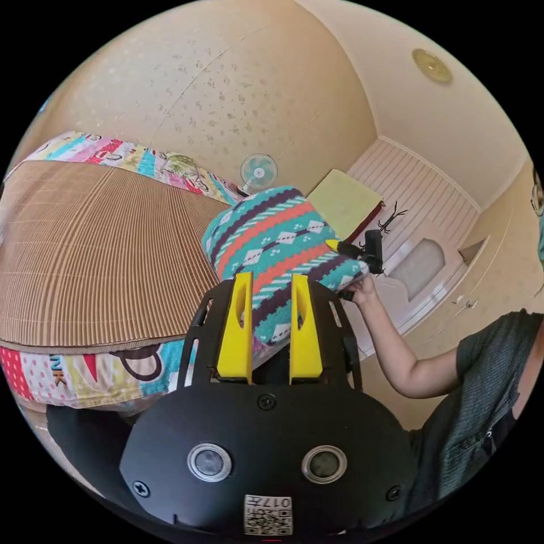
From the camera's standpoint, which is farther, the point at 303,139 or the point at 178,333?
the point at 303,139

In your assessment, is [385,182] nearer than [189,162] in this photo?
No

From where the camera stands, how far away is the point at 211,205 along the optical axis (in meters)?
0.988

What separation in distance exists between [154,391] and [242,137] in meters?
2.252

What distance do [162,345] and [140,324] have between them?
0.068 m

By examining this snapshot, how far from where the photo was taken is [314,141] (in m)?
1.835

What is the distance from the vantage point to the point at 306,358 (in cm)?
6.8

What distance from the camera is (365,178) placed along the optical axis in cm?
249.9

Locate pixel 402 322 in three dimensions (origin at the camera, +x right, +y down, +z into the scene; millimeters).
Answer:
(2495, 860, 2479)

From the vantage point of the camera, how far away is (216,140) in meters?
1.329

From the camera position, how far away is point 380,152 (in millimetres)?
2183

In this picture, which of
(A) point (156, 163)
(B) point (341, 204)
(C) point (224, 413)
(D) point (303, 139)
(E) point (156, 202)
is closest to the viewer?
(C) point (224, 413)

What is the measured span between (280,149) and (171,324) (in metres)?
2.375

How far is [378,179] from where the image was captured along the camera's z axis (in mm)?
2345

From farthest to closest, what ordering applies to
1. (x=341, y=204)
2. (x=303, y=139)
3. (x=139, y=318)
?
(x=341, y=204) > (x=303, y=139) > (x=139, y=318)

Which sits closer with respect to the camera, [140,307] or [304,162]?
[140,307]

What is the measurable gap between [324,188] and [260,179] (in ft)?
4.815

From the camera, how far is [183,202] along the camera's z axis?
0.776 meters

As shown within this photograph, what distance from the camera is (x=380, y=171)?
228.8cm

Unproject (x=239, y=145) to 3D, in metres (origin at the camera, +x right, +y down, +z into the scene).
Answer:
(-0.414, -1.590, 1.504)

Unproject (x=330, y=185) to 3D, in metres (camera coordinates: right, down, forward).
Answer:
(1.010, -1.699, 2.521)

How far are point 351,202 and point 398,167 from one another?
4.512 feet

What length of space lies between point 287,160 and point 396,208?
2.102 metres
